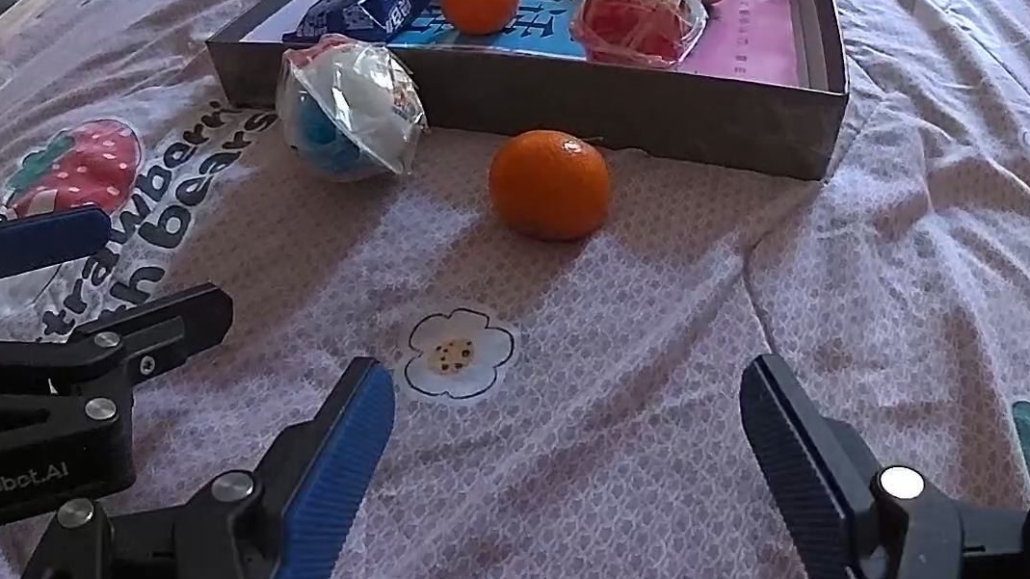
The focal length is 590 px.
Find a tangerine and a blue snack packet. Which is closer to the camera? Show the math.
Tangerine: at (547, 181), depth: about 17.9 cm
Blue snack packet: at (376, 7), depth: about 28.1 cm
Comparison: 17.9 < 28.1
Closer to the camera: tangerine
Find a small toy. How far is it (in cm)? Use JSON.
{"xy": [349, 107], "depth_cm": 18.1}
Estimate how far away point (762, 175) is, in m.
0.215
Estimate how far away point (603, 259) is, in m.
0.186
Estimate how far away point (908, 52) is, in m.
0.284
